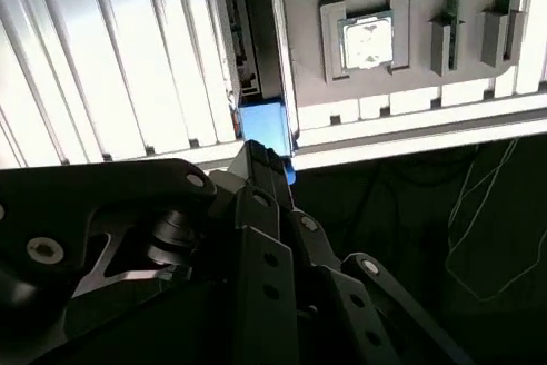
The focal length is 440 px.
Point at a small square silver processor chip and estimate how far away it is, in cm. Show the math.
Location: (367, 36)
Opposite edges: (365, 16), (369, 68)
Span in pixels = √((369 - 365)² + (68 - 16)²) = 52 px
True span ≈ 3.5 cm
Distance = focal length · true span / span in pixels = 440 · 3.5 / 52 = 29.6 cm
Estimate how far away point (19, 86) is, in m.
0.358
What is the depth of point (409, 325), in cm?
10.7
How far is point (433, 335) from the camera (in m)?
0.104
